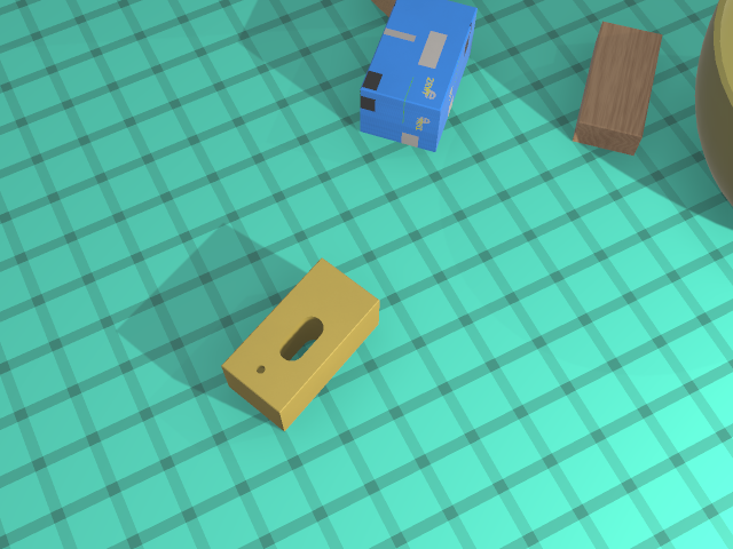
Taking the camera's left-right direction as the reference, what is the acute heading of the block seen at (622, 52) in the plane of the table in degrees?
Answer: 74
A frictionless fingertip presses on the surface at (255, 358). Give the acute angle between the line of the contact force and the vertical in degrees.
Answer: 0
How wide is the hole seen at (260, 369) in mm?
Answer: 5
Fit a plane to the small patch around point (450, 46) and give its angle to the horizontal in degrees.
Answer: 0
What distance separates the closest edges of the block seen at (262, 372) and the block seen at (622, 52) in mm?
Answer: 188
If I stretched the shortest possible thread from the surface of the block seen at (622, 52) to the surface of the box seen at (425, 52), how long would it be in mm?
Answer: 84
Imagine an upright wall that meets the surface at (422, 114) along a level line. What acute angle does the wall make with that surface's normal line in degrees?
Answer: 90
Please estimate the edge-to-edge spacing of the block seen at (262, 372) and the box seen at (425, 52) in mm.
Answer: 115
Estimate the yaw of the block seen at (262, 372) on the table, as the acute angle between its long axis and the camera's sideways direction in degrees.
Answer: 51
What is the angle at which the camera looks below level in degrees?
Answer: 65
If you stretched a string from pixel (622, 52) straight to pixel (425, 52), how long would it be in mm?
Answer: 140
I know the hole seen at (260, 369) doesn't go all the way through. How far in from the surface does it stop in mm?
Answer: 4
